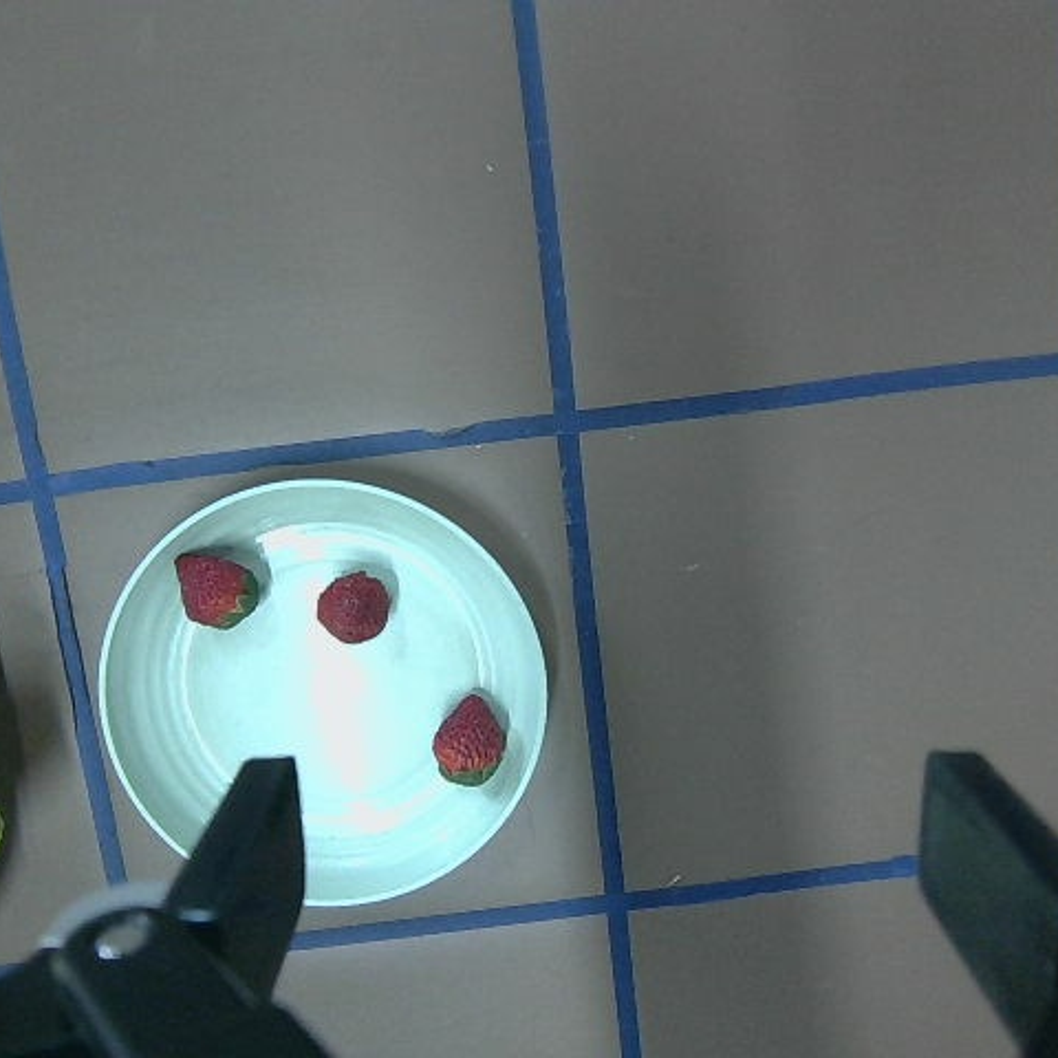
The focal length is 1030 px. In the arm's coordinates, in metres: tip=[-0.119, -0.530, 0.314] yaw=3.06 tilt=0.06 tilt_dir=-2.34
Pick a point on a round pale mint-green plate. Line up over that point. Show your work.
Round pale mint-green plate: at (201, 699)
Going straight down, the gripper lands at: (549, 503)
Error right in the image: about -0.161 m
Error up in the image: about -0.087 m
Image right, in the arm's axes = (cos(yaw), sin(yaw)) = (cos(3.06), sin(3.06)) = (-0.997, 0.082)
Image up, in the arm's axes = (-sin(yaw), cos(yaw)) = (-0.082, -0.997)
Move = error right * image right + error up * image up = -0.161 * (-0.997, 0.082) + (-0.087) * (-0.082, -0.997) = (0.168, 0.074) m
Target = tip + move = (-0.119, -0.530) + (0.168, 0.074) = (0.049, -0.456) m
Length of the move = sqrt(0.168^2 + 0.074^2) = 0.184 m
Lined up to begin with (within 0.02 m)? 0.184 >= 0.02, so no
